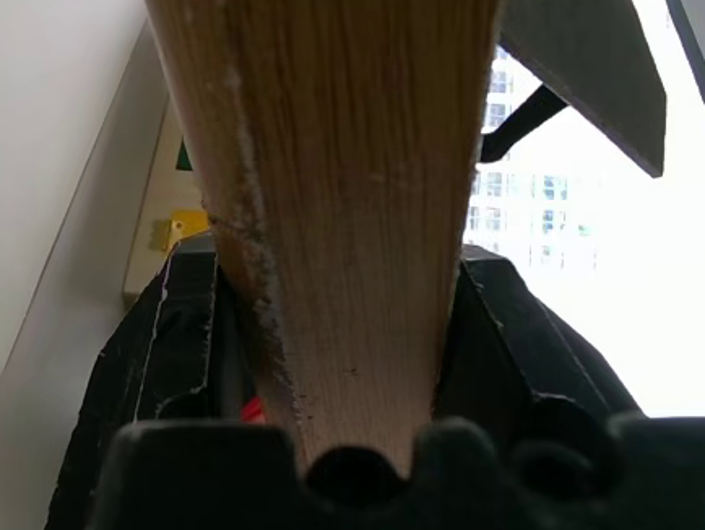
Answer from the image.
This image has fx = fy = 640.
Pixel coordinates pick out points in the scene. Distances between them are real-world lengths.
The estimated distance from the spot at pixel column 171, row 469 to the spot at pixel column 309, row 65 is 3.9 centimeters.
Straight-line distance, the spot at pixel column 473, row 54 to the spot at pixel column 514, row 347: 3.0 centimeters.
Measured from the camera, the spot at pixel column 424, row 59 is 6.2 centimeters away.
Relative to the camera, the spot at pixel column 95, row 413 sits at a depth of 6.3 centimeters.
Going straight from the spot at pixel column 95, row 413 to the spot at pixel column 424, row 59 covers 4.8 centimeters.
